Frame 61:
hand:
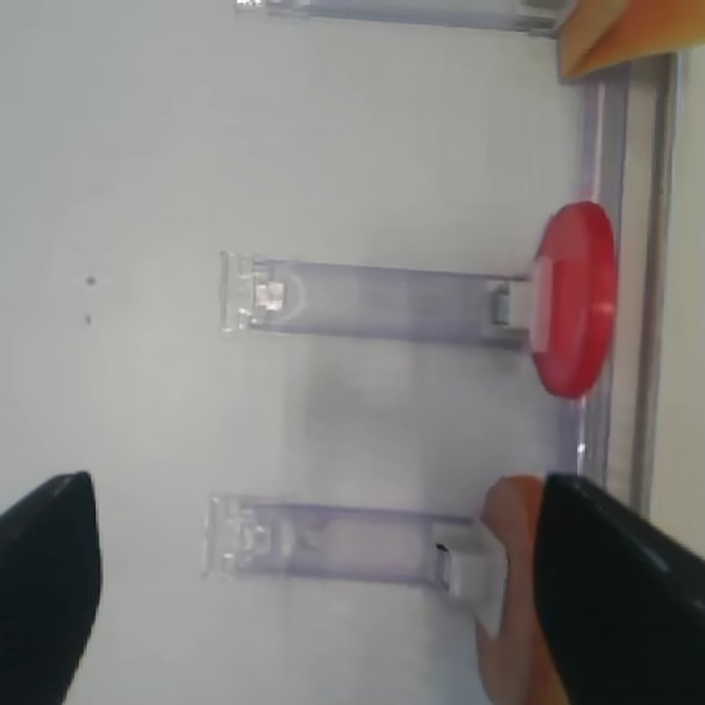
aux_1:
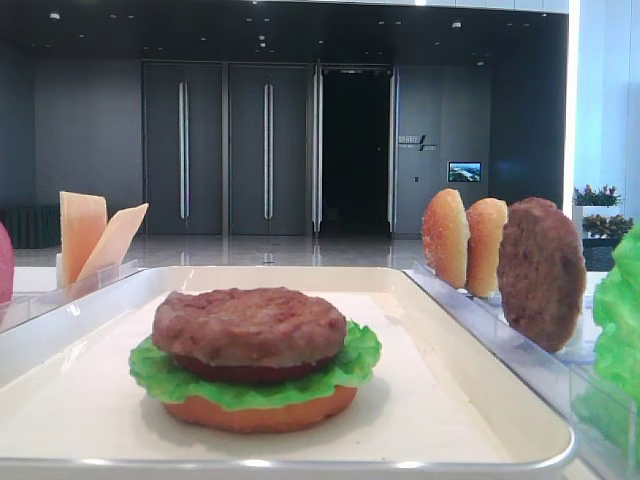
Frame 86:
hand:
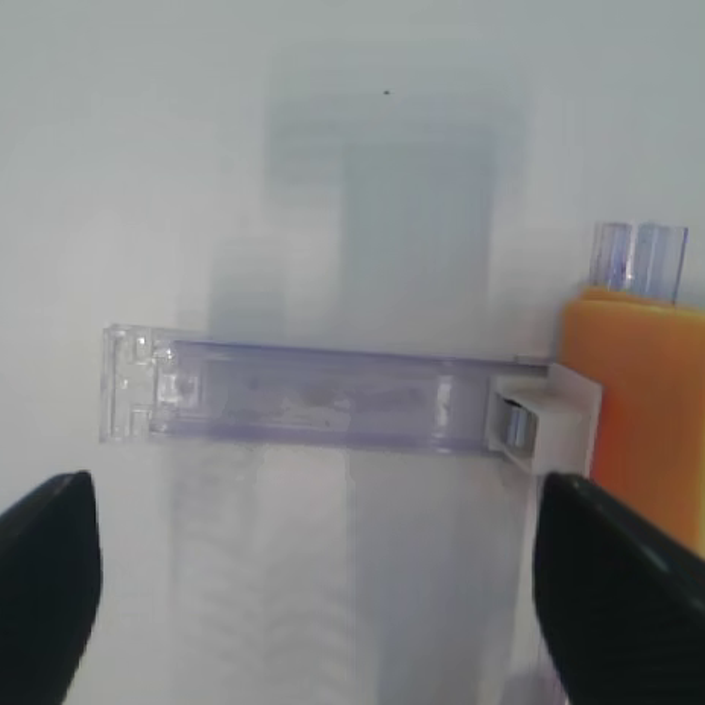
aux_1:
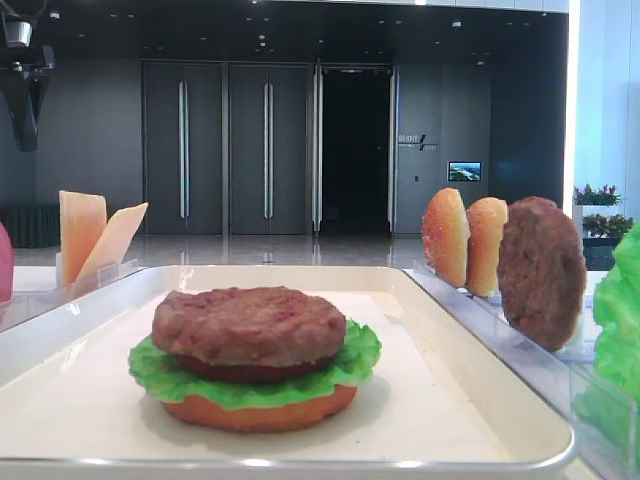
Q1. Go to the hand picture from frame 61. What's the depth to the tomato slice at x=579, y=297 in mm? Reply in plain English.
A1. 293 millimetres or so.

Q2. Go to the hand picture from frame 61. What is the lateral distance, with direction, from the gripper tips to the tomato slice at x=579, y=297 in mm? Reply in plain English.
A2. Probably 106 millimetres to the right.

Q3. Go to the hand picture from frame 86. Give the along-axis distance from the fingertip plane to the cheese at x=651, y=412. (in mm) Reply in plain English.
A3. 66 millimetres forward.

